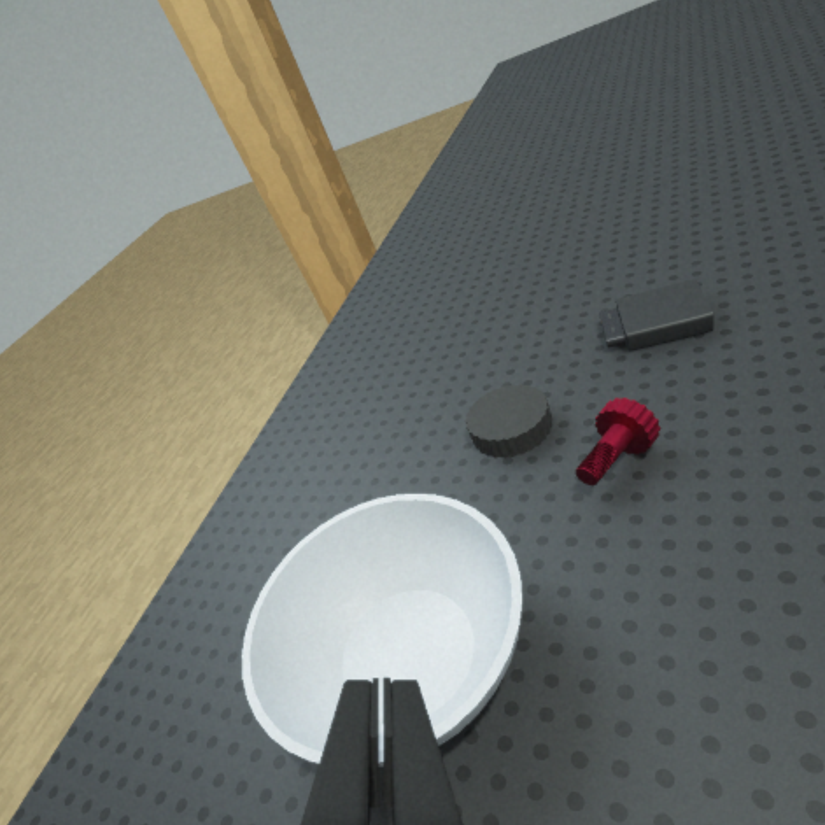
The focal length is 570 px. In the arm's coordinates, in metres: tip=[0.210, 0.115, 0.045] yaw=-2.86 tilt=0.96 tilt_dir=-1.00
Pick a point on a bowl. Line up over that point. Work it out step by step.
Bowl: at (384, 617)
Spot straight below the gripper: (418, 747)
Gap right in the picture ≈ -0.021 m
Gap up in the picture ≈ 0.063 m
Picture right, in the arm's axes = (cos(yaw), sin(yaw)) = (cos(-2.86), sin(-2.86)) = (-0.961, -0.278)
Picture up, in the arm's axes = (-sin(yaw), cos(yaw)) = (0.278, -0.961)
Move = gap right · picture right + gap up · picture up = -0.021 · (-0.961, -0.278) + 0.063 · (0.278, -0.961) = (0.038, -0.055) m
New position = tip + move = (0.210, 0.115) + (0.038, -0.055) = (0.248, 0.060) m
Distance to move = √(0.038² + (-0.055)²) = 0.067 m
Already lined up (within 0.02 m)? 0.067 ≥ 0.02, so no
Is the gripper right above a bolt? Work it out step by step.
Bolt: at (620, 433)
Spot straight below the gripper: (418, 747)
Gap right in the picture ≈ 0.086 m
Gap up in the picture ≈ 0.113 m
Picture right, in the arm's axes = (cos(yaw), sin(yaw)) = (cos(-2.86), sin(-2.86)) = (-0.961, -0.278)
Picture up, in the arm's axes = (-sin(yaw), cos(yaw)) = (0.278, -0.961)
Move = gap right · picture right + gap up · picture up = 0.086 · (-0.961, -0.278) + 0.113 · (0.278, -0.961) = (-0.051, -0.133) m
New position = tip + move = (0.210, 0.115) + (-0.051, -0.133) = (0.159, -0.018) m
Distance to move = √((-0.051)² + (-0.133)²) = 0.142 m
Lined up (within 0.02 m)? 0.142 ≥ 0.02, so no
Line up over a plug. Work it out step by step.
Plug: at (657, 316)
Spot straight below the gripper: (418, 747)
Gap right in the picture ≈ 0.126 m
Gap up in the picture ≈ 0.190 m
Picture right, in the arm's axes = (cos(yaw), sin(yaw)) = (cos(-2.86), sin(-2.86)) = (-0.961, -0.278)
Picture up, in the arm's axes = (-sin(yaw), cos(yaw)) = (0.278, -0.961)
Move = gap right · picture right + gap up · picture up = 0.126 · (-0.961, -0.278) + 0.190 · (0.278, -0.961) = (-0.068, -0.218) m
New position = tip + move = (0.210, 0.115) + (-0.068, -0.218) = (0.142, -0.103) m
Distance to move = √((-0.068)² + (-0.218)²) = 0.228 m
Already lined up (within 0.02 m)? 0.228 ≥ 0.02, so no
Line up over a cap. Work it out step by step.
Cap: at (508, 421)
Spot straight below the gripper: (418, 747)
Gap right in the picture ≈ 0.044 m
Gap up in the picture ≈ 0.146 m
Picture right, in the arm's axes = (cos(yaw), sin(yaw)) = (cos(-2.86), sin(-2.86)) = (-0.961, -0.278)
Picture up, in the arm's axes = (-sin(yaw), cos(yaw)) = (0.278, -0.961)
Move = gap right · picture right + gap up · picture up = 0.044 · (-0.961, -0.278) + 0.146 · (0.278, -0.961) = (-0.002, -0.153) m
New position = tip + move = (0.210, 0.115) + (-0.002, -0.153) = (0.208, -0.038) m
Distance to move = √((-0.002)² + (-0.153)²) = 0.153 m
Already lined up (within 0.02 m)? 0.153 ≥ 0.02, so no
